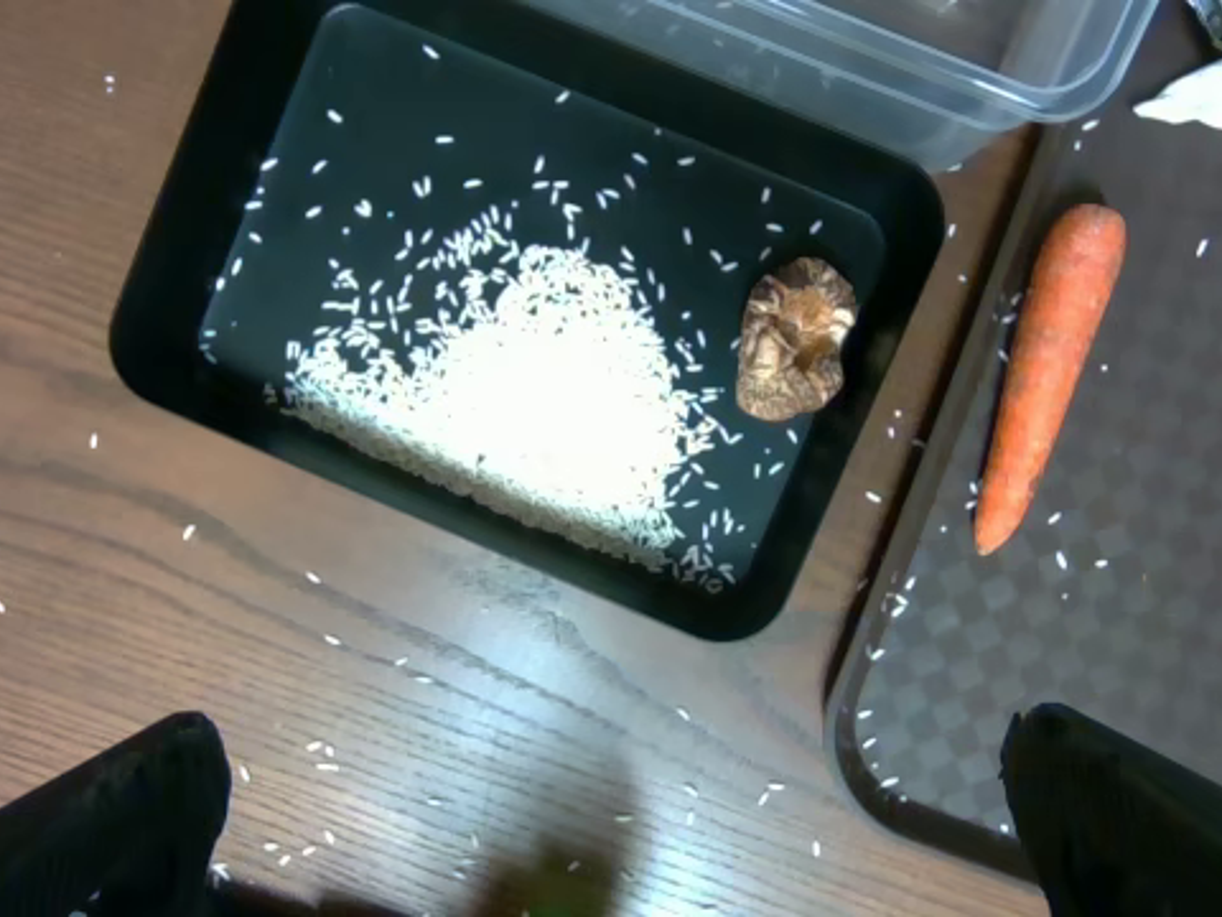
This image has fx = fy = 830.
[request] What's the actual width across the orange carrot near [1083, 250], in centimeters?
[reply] 2.5cm
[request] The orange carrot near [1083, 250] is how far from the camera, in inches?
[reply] 11.9in
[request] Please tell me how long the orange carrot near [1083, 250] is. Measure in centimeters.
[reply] 13.4cm
